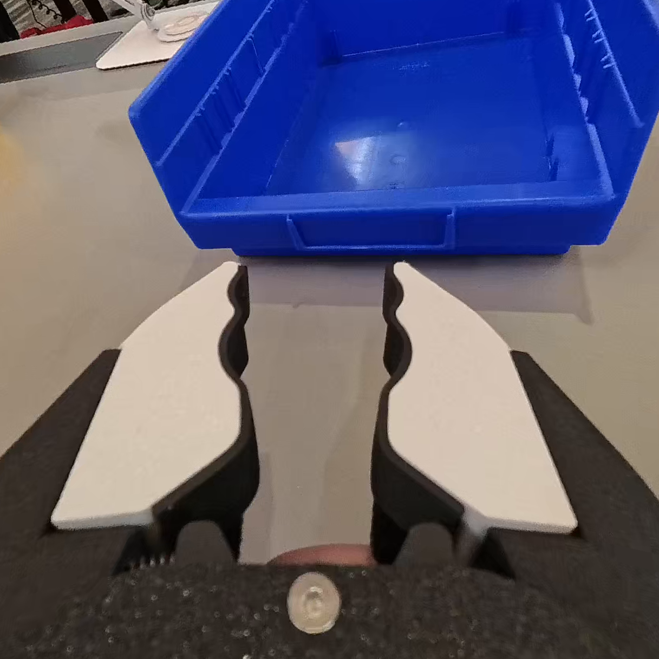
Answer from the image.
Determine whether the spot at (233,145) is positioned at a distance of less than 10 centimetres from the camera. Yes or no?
No.
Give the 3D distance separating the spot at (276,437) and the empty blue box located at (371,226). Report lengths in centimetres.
10.7 centimetres.
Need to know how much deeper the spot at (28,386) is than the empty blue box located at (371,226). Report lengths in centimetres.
4.1 centimetres.
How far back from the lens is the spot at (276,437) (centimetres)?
19.8 centimetres.
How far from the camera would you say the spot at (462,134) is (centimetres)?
29.5 centimetres.
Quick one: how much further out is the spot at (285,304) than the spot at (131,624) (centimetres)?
19.3 centimetres.
